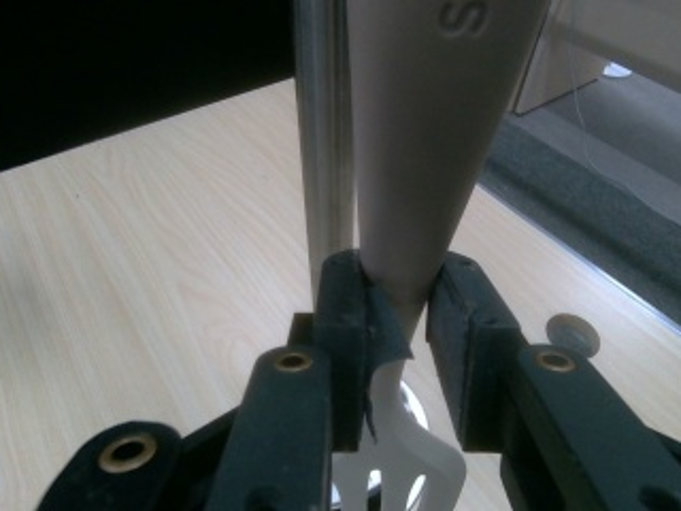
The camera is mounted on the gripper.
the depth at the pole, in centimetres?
The camera is 13.2 cm from the pole.
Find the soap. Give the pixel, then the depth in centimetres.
I can't find the soap in this picture.
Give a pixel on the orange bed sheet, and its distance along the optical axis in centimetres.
I can't find the orange bed sheet in this picture.
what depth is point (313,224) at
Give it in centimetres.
It's roughly 16.3 cm from the lens.
